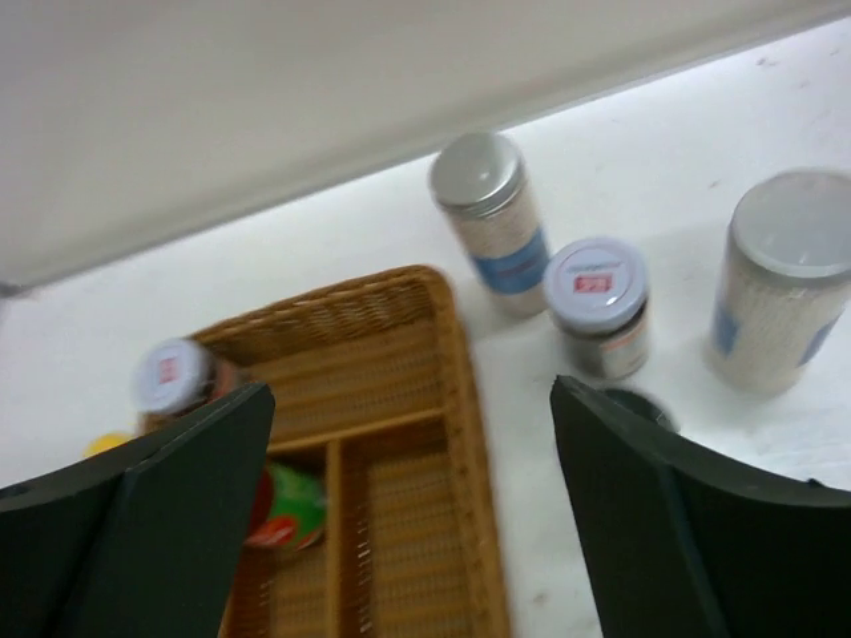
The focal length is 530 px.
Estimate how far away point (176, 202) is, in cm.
66.3
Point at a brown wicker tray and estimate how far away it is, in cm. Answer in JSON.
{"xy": [362, 359], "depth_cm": 45.7}
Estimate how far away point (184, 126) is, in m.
0.561
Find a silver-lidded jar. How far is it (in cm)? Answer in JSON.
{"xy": [476, 178], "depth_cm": 31.5}
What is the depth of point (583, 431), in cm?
12.2
